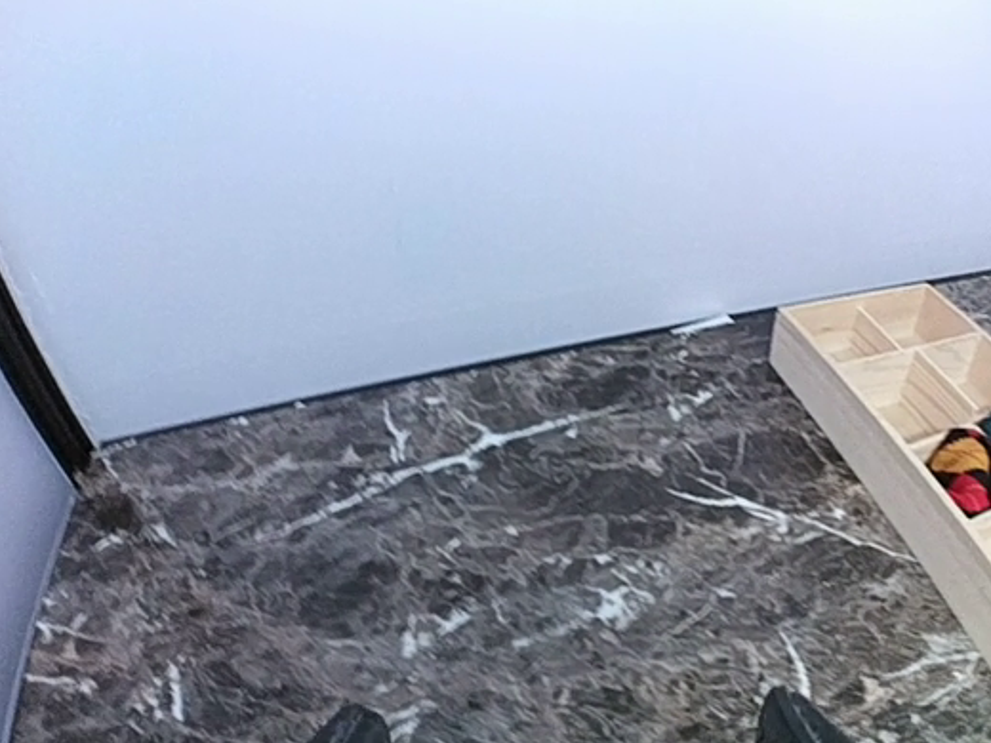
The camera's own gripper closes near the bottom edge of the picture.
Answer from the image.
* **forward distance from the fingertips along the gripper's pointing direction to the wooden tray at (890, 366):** 350 mm
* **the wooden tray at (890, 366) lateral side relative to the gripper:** right
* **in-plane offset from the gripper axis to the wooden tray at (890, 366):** right 243 mm / down 81 mm
